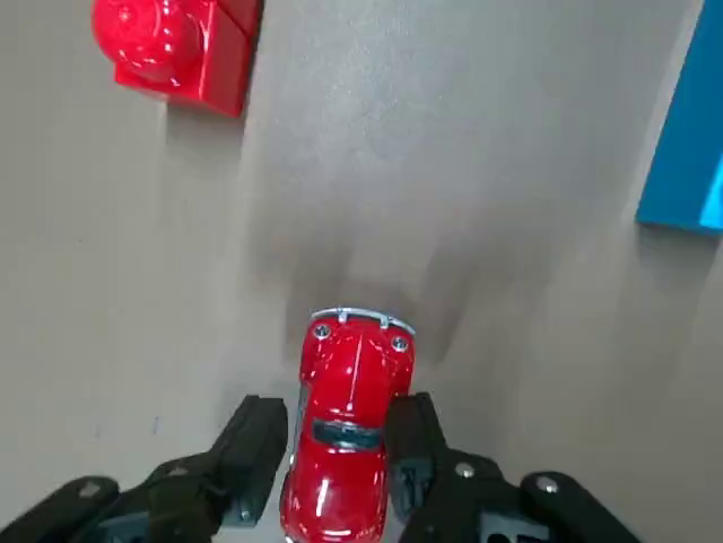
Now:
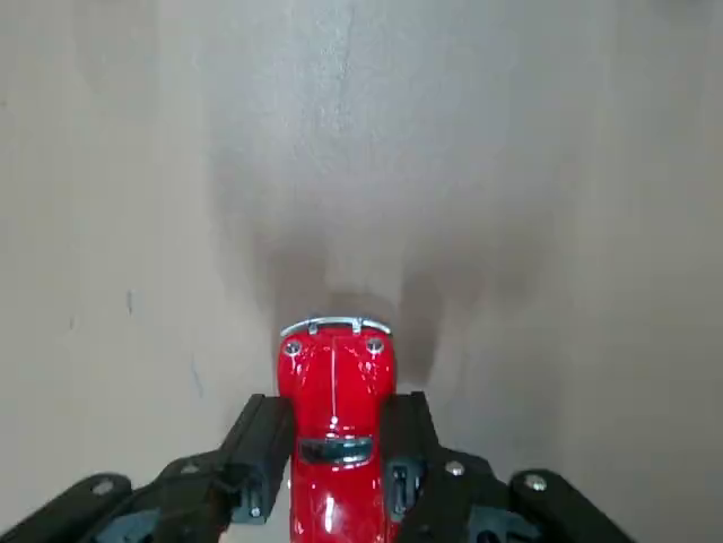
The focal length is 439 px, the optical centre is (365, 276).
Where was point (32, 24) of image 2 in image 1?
[124, 190]
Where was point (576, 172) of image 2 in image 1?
[562, 401]
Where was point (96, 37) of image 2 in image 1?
[176, 211]
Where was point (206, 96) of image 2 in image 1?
[261, 278]
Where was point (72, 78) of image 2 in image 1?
[148, 239]
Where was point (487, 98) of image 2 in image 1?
[500, 330]
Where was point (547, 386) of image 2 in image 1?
out of view
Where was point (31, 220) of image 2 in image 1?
[83, 344]
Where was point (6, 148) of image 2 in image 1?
[76, 282]
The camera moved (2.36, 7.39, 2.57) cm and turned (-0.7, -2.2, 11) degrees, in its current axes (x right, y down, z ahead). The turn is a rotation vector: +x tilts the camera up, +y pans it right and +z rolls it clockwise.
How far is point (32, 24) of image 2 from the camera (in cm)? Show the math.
In image 1: (124, 190)
Lens distortion: small
Without the rotation = (124, 190) rotated by (0.7, 2.2, -11) degrees = (133, 231)
Shift in y = 231 - 24 = 207 px
Pixels from centre = 231 - 276 = -45 px
Depth = (focal length * move down - pixels from centre * move ahead) / shift = (439 * 7.39 - (-45) * 2.57) / 207 = (3244.21 - (-115.65)) / 207 = 3359.86 / 207 = 16.2 cm
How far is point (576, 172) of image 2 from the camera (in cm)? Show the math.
In image 1: (562, 401)
Lens distortion: small
Without the rotation = (562, 401) rotated by (0.7, 2.2, -11) degrees = (602, 355)
Shift in y = 355 - 172 = 183 px
Pixels from centre = 355 - 276 = 79 px
Depth = (focal length * move down - pixels from centre * move ahead) / shift = (439 * 7.39 - 79 * 2.57) / 183 = (3244.21 - 203.03) / 183 = 3041.18 / 183 = 16.6 cm
